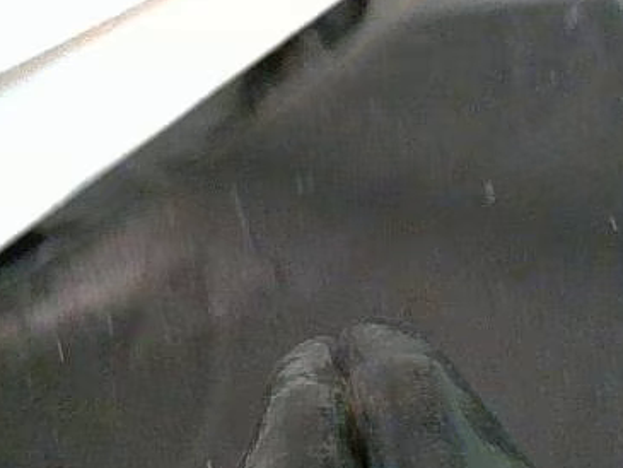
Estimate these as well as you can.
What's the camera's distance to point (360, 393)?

2.8 inches

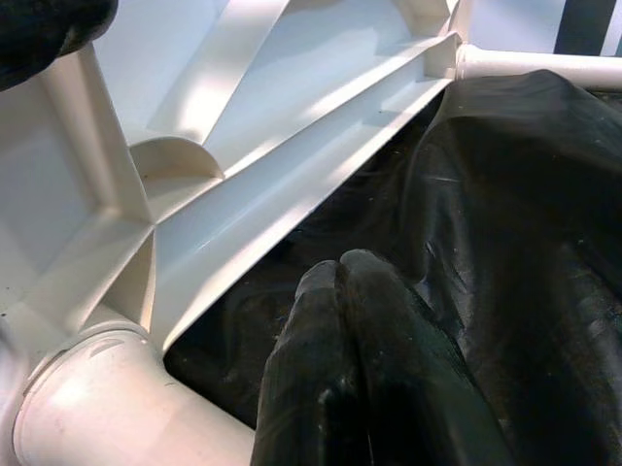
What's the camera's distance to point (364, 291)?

2.8 inches

